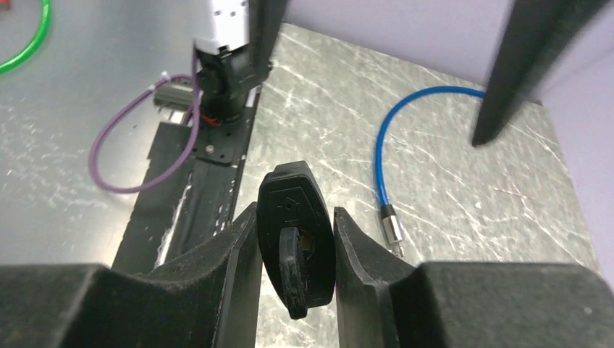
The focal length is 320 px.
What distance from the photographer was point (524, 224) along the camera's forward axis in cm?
59.8

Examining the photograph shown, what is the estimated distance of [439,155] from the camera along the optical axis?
611 mm

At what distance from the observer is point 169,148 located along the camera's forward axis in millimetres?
455

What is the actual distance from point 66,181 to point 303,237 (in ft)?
1.357

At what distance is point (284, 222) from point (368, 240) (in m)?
0.038

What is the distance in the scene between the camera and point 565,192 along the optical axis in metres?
0.674

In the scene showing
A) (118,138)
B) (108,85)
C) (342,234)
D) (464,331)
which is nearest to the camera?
(464,331)

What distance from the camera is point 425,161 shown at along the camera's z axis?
23.41 inches

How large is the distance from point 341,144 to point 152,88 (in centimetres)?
31.7

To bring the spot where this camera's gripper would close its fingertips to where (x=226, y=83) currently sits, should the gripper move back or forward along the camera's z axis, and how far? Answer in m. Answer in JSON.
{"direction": "forward", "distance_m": 0.246}

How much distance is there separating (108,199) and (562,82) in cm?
98.7

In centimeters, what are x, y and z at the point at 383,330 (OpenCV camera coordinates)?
(1.2, 2.8, 5.4)

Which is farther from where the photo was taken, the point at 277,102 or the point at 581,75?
the point at 581,75

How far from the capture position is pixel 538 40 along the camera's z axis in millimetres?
94

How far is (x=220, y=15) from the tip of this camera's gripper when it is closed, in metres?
0.289

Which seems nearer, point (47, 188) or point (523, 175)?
point (47, 188)

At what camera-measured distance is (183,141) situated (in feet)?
1.530

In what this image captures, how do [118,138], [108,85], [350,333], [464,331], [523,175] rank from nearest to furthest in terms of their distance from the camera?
[464,331] < [350,333] < [118,138] < [108,85] < [523,175]

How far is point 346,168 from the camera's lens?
534 millimetres

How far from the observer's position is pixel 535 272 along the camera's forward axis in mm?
33

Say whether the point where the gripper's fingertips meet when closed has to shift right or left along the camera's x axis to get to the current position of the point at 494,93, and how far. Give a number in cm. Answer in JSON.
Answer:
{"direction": "right", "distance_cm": 7.2}

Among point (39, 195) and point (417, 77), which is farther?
point (417, 77)

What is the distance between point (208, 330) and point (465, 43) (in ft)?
2.594

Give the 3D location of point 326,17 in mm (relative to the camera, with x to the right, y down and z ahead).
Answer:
(30, -329, 663)

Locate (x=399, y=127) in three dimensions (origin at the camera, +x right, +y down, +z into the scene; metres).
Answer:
(0.169, -0.088, 0.612)

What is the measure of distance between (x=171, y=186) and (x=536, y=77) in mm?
429

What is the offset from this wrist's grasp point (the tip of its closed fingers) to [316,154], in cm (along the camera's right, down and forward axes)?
(1.3, -5.0, 38.1)
